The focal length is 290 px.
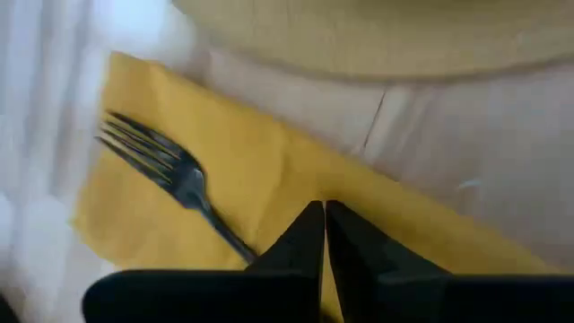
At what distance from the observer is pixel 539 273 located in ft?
0.290

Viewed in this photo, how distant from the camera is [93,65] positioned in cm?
19.4

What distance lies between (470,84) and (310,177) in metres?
0.066

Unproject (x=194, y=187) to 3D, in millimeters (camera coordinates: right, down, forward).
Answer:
(-48, 12, 147)

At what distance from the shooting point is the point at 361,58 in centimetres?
11.4

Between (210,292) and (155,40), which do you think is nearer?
(210,292)

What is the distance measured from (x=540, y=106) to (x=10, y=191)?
37.2 cm

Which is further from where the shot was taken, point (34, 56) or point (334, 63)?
point (34, 56)

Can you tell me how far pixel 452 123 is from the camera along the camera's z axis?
10.0cm

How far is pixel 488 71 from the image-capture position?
0.097 m

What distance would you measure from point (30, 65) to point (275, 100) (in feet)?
0.767

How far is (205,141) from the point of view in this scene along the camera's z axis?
0.468ft

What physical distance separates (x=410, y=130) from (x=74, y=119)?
0.740 feet

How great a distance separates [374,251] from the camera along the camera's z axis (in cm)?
6.5

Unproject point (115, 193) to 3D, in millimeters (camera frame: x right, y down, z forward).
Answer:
(-107, 18, 177)

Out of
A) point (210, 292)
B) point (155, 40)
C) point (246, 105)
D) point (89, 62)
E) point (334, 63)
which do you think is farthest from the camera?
point (89, 62)

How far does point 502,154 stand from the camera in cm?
9.4
